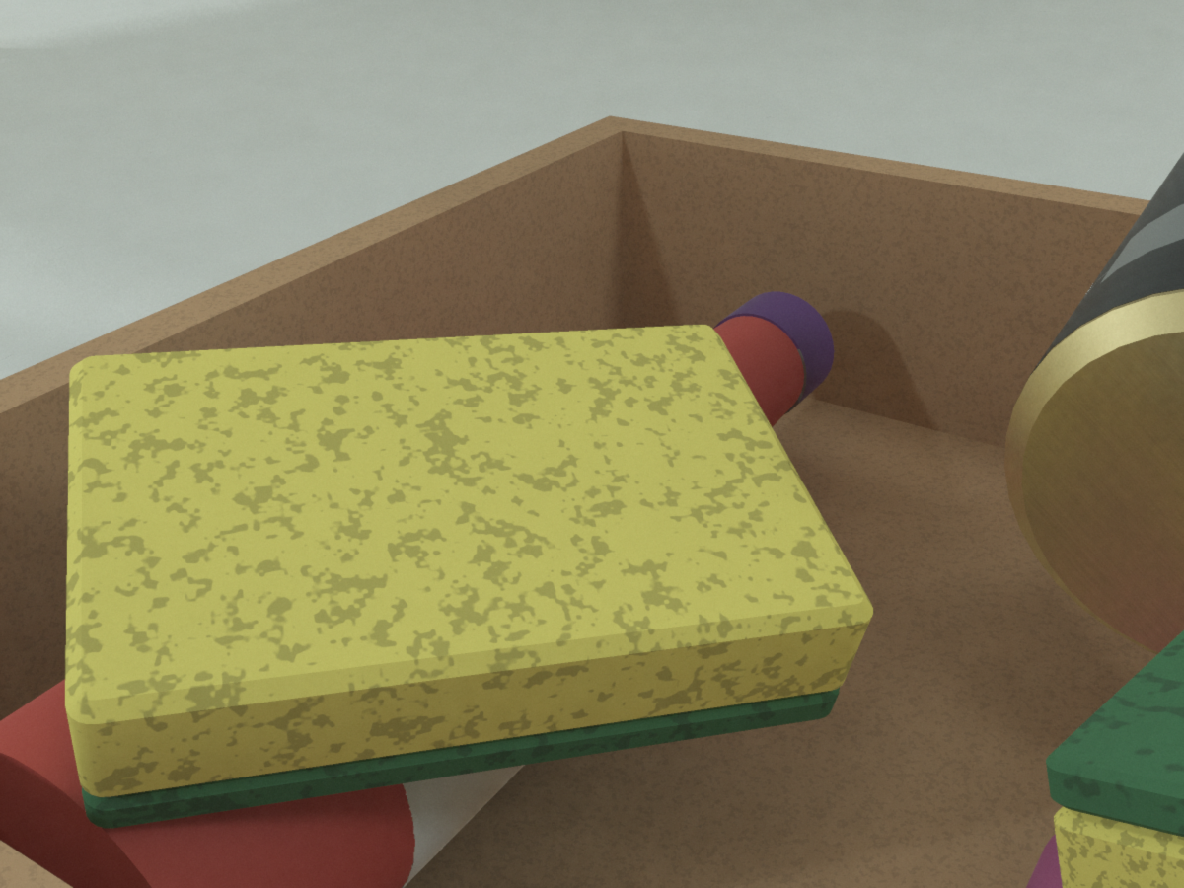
the sponge at pixel 430,564 observed depth	0.176 m
pixel 379,653 depth from viewpoint	0.163 m
depth of pixel 360,857	0.192 m
pixel 107,887 distance from viewpoint	0.175 m
camera depth of pixel 6,367	0.427 m
pixel 1177,674 z distance from camera	0.153 m
pixel 242,601 camera depth	0.166 m
measured depth of pixel 766,423	0.210 m
